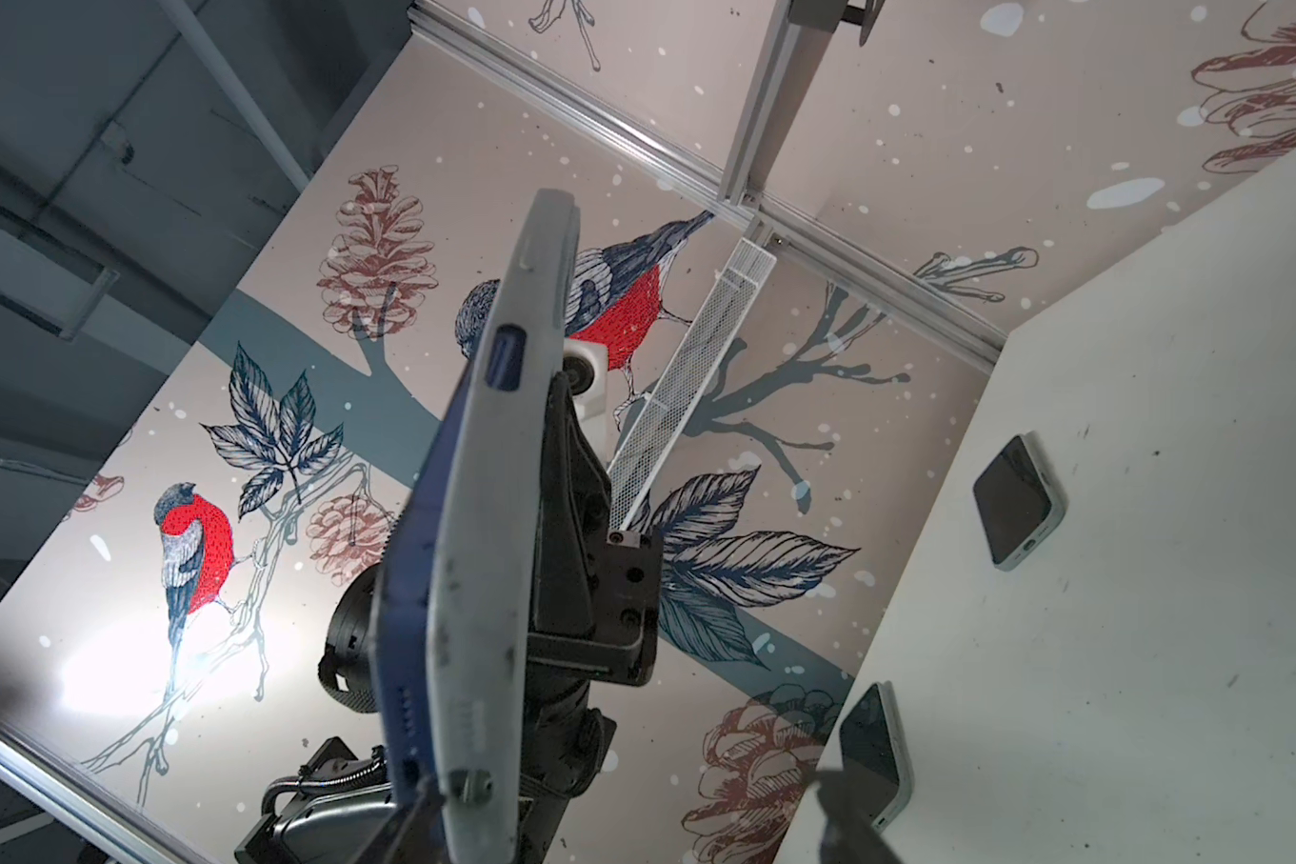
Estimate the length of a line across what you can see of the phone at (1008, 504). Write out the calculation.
Physical size ≈ 7.2 cm
Opposite edges: (981, 519), (1051, 482)
Apparent size = √((1051 - 981)² + (519 - 482)²) = 79 px
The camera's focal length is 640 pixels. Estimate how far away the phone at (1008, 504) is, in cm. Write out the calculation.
Distance from the camera = focal length × physical size / apparent size = 640 × 7.2 / 79 = 58.3 cm
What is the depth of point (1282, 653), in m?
0.314
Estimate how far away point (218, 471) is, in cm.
82.5
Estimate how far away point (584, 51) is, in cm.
84.9
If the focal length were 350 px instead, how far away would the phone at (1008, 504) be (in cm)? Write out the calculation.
Distance from the camera = focal length × physical size / apparent size = 350 × 7.2 / 79 = 31.9 cm
